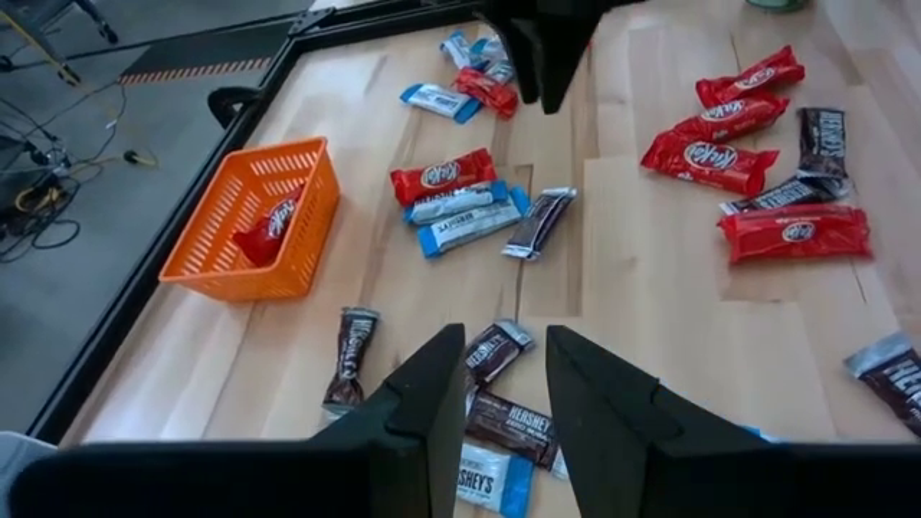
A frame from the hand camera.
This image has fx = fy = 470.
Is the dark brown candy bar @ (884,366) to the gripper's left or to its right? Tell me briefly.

To grasp the dark brown candy bar @ (884,366), the jaws have to slide right.

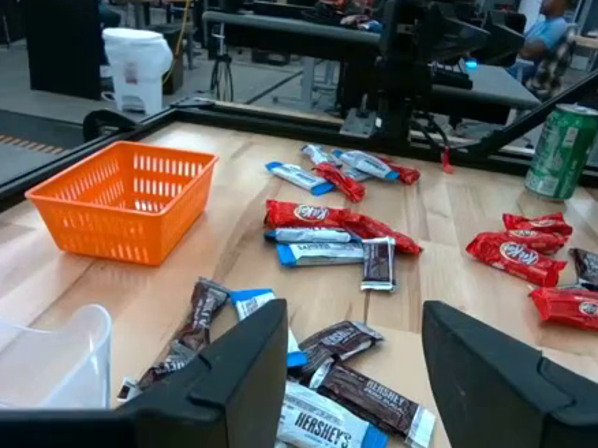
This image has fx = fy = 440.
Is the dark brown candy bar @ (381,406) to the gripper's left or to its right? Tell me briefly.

To grasp the dark brown candy bar @ (381,406), the jaws have to slide right.

